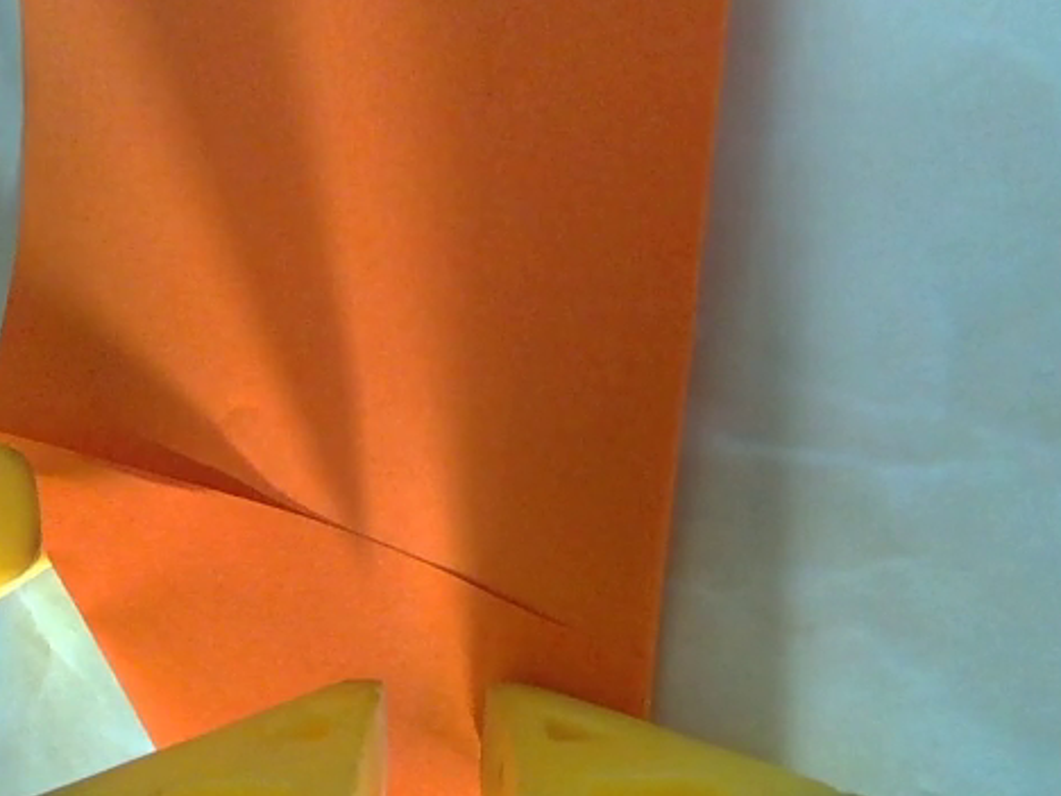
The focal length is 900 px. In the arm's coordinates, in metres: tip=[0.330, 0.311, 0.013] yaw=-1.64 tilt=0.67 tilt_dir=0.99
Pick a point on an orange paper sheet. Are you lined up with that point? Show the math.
Orange paper sheet: pixel (368, 94)
Spot straight below the gripper: (460, 716)
Error right in the picture ≈ -0.011 m
Error up in the picture ≈ 0.065 m
Picture right, in the arm's axes = (cos(yaw), sin(yaw)) = (cos(-1.64), sin(-1.64)) = (-0.069, -0.998)
Picture up, in the arm's axes = (-sin(yaw), cos(yaw)) = (0.998, -0.069)
Move = error right × picture right + error up × picture up = -0.011 × (-0.069, -0.998) + 0.065 × (0.998, -0.069) = (0.066, 0.006) m
Goal = tip + move = (0.330, 0.311) + (0.066, 0.006) = (0.396, 0.317) m
Distance to move = √(0.066² + 0.006²) = 0.066 m
Lined up (within 0.02 m)? 0.066 ≥ 0.02, so no
